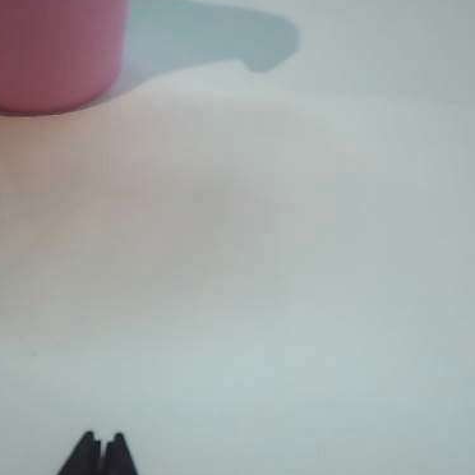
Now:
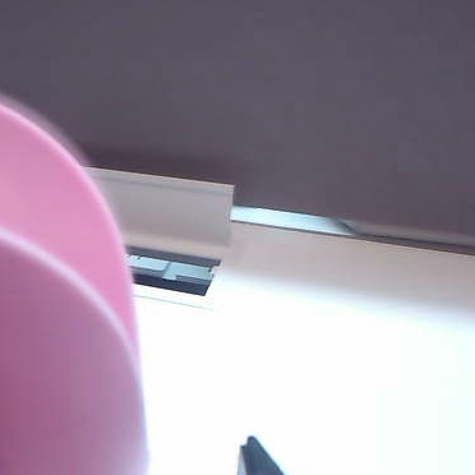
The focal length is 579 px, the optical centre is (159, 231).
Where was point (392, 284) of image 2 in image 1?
out of view
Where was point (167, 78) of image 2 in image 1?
out of view
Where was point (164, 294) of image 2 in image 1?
out of view
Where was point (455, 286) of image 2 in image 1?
out of view
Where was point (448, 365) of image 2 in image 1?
out of view
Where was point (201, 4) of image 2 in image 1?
out of view
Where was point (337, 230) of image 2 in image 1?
out of view
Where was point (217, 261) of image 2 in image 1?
out of view
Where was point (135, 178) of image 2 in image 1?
out of view
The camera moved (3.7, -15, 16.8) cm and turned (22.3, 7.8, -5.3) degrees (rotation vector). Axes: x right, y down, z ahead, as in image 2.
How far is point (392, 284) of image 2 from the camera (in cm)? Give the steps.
In image 1: out of view, so can't triangulate
Depth ≈ 46.5 cm
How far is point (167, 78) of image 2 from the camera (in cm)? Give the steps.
In image 1: out of view, so can't triangulate
Depth ≈ 50.3 cm
